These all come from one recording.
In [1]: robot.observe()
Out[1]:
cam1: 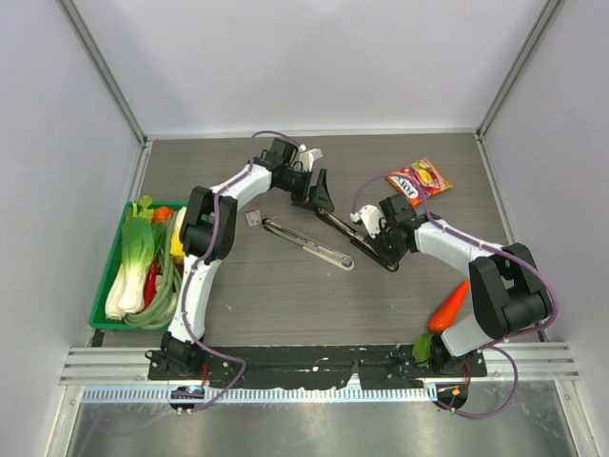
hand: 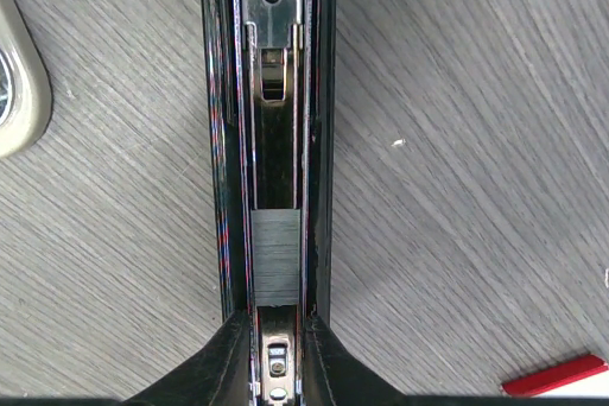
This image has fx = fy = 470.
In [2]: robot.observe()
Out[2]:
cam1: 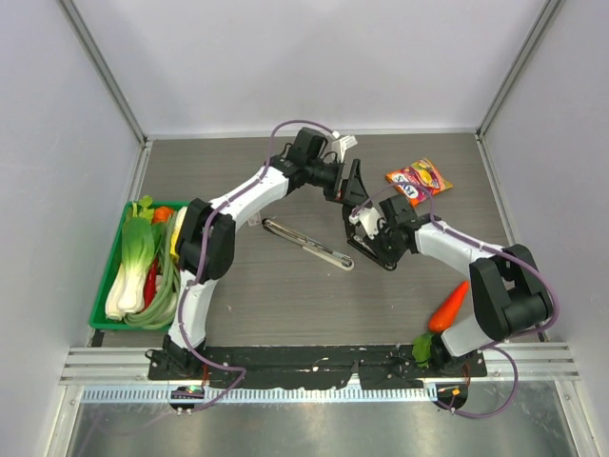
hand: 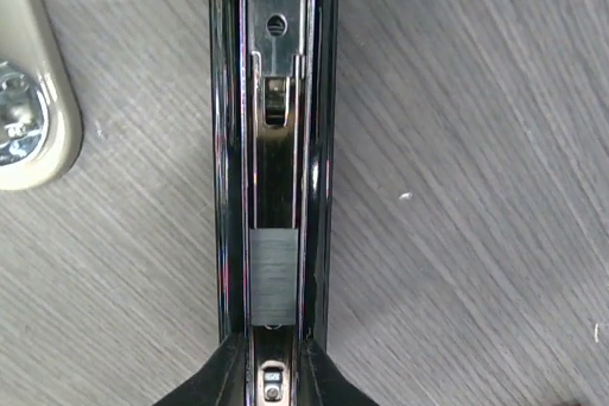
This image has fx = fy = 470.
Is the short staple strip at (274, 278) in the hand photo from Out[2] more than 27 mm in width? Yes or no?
No

